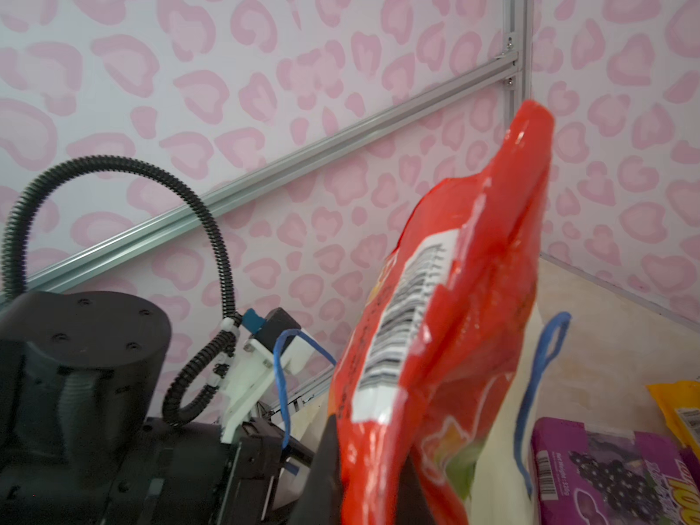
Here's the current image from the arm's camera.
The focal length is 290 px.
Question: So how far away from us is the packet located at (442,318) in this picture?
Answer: Its depth is about 68 millimeters.

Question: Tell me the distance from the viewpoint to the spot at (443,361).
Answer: I'd say 70 millimeters.

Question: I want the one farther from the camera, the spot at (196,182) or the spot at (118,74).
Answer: It would be the spot at (196,182).

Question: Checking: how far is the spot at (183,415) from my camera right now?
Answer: That's 197 millimeters.

